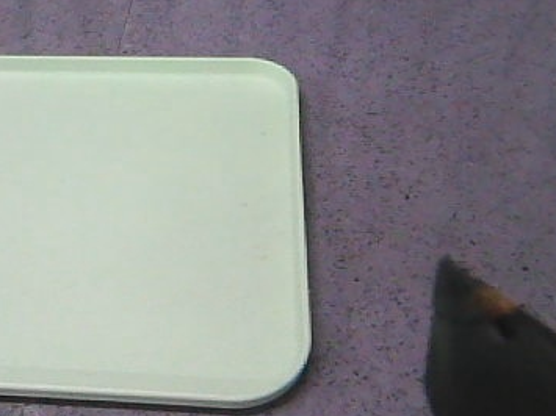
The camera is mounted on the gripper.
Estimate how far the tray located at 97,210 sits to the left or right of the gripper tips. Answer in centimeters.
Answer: Left 4 centimeters
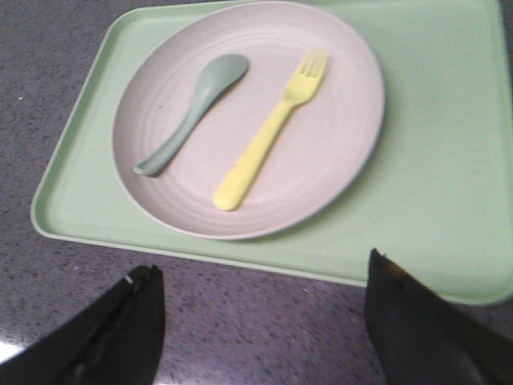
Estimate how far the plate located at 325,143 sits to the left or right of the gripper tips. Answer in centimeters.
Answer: Right 5 centimeters
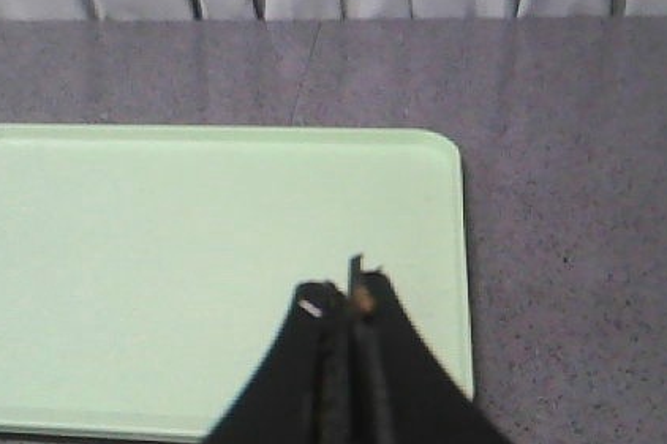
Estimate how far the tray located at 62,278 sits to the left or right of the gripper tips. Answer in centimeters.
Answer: Left 16 centimeters
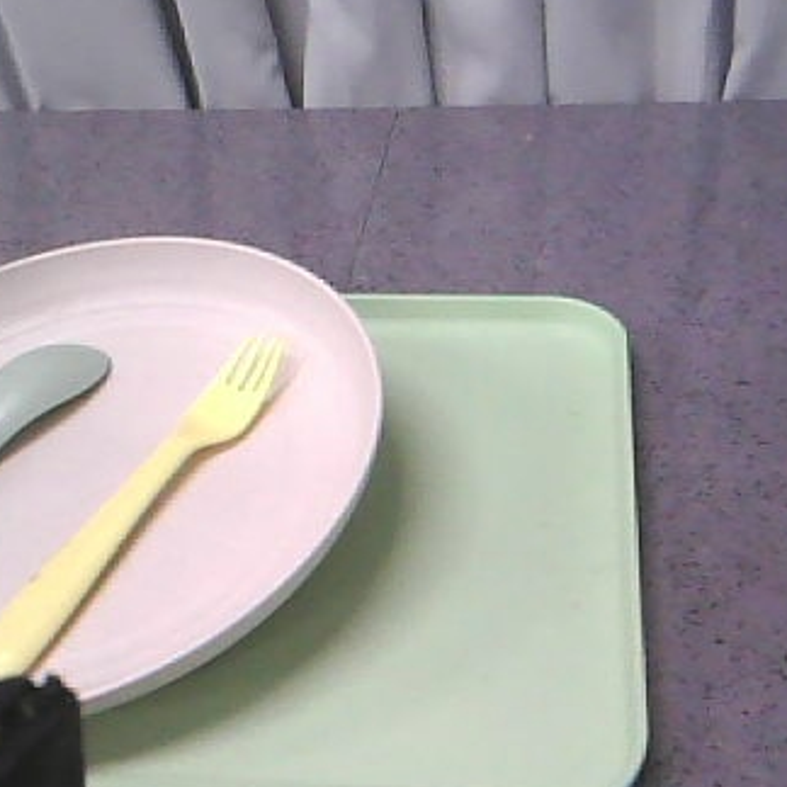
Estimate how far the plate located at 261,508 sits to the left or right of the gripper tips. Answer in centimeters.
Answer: Left 6 centimeters
